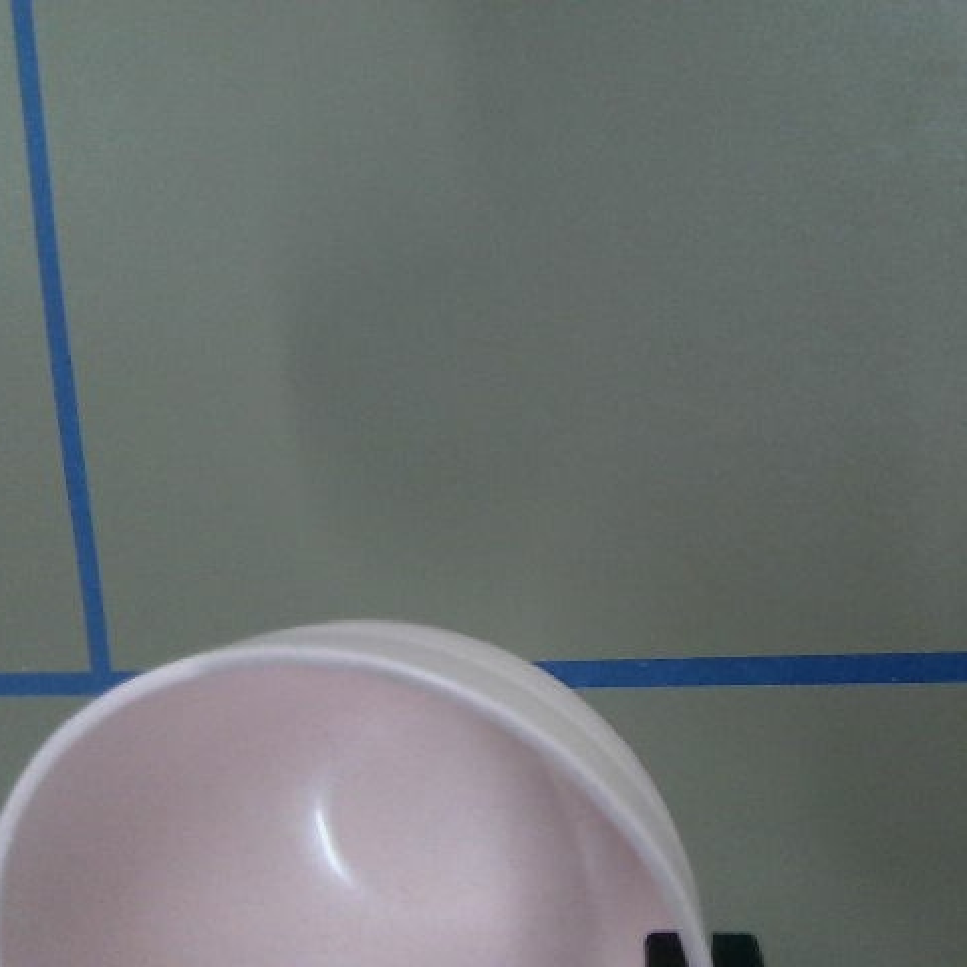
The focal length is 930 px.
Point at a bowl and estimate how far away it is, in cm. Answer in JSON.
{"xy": [365, 794], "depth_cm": 20.6}
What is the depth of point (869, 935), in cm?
30.9
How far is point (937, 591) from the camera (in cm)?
29.7
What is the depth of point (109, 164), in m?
0.37
